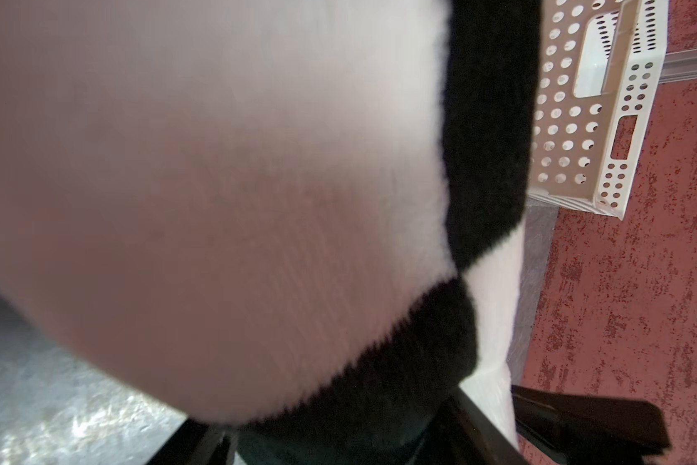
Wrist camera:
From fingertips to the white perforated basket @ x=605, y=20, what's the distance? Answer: 37.3 cm
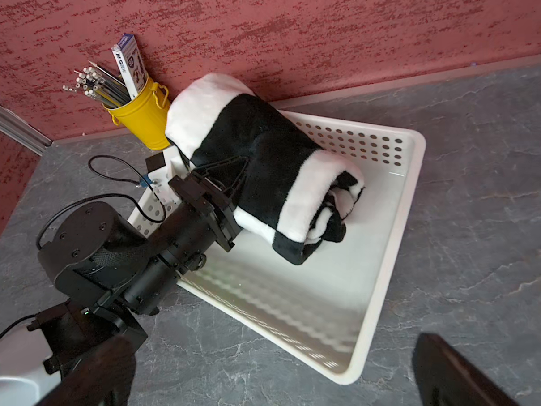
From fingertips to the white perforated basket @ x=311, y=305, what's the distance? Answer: 29.7 cm
